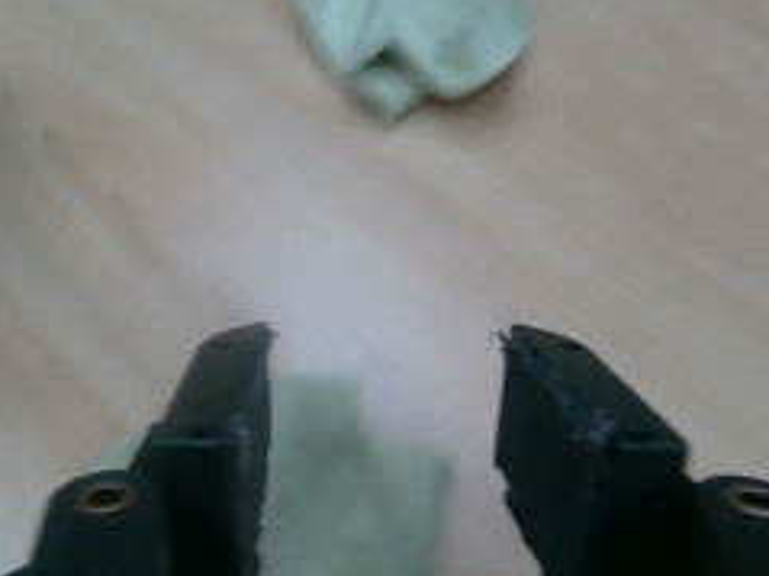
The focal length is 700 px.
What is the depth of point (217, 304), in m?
0.215
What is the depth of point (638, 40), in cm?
29.9
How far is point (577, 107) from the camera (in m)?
0.273
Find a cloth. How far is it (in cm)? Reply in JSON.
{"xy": [419, 30], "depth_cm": 26.7}
